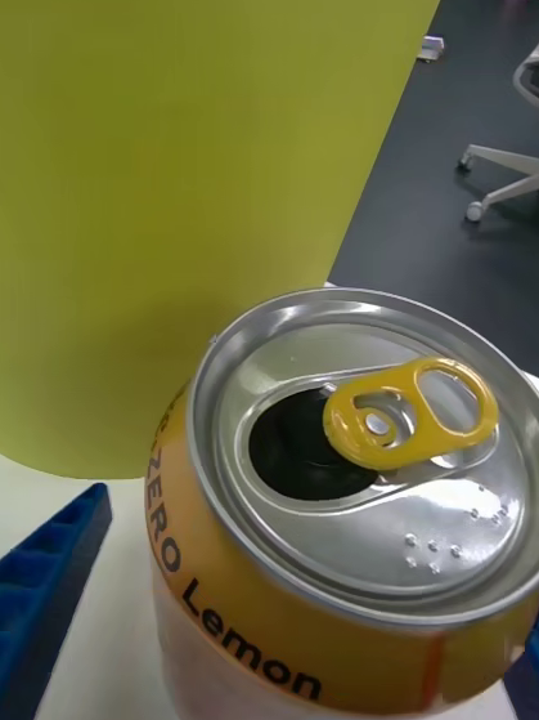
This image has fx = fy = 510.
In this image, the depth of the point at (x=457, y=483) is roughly 73 mm.
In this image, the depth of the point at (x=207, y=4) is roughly 76 mm.
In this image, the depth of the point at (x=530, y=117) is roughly 2438 mm.
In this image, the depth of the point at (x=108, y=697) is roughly 152 mm.
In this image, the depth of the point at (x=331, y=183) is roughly 128 mm.
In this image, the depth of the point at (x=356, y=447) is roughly 73 mm.
